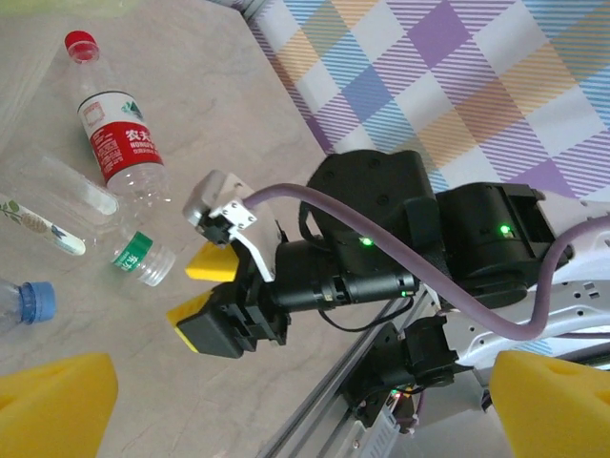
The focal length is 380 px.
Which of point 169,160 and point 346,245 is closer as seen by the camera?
point 346,245

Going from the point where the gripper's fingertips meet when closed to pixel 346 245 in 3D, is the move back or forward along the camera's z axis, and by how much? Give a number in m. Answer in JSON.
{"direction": "forward", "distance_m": 0.126}

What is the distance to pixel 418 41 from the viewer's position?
73.0cm

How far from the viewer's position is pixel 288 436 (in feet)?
1.399

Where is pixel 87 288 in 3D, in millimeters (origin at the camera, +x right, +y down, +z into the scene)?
(-199, 55, 348)

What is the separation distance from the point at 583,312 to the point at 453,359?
0.154 metres

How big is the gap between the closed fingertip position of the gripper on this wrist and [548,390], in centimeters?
5.2

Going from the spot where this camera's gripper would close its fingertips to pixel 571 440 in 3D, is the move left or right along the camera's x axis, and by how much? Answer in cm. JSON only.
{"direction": "right", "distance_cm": 4.9}

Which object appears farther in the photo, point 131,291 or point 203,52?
point 203,52

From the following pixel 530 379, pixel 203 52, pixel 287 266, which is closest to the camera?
pixel 530 379

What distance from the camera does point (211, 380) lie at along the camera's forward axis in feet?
1.289

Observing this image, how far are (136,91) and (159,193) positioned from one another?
0.186 metres

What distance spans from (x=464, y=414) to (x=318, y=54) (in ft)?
2.659

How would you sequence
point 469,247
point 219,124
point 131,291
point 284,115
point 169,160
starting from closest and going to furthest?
point 469,247 → point 131,291 → point 169,160 → point 219,124 → point 284,115

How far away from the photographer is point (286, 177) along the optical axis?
66.5 cm

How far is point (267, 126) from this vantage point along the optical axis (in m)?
0.699

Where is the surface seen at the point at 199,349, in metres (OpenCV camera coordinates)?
(-0.078, 0.094, 0.292)

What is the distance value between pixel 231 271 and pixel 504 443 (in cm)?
78.4

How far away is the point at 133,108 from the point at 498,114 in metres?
0.627

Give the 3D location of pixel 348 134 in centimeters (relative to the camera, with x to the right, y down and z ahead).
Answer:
(11.2, -22.0, 85.7)

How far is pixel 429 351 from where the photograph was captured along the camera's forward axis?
495 millimetres

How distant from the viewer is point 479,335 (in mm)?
462

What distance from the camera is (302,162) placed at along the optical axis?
72.8 cm

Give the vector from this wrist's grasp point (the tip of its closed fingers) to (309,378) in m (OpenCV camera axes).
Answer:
(0.012, 0.158, 0.396)

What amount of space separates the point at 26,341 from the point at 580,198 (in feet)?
2.691

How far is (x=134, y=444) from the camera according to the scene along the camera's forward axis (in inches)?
12.53

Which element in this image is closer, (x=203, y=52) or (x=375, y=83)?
(x=203, y=52)
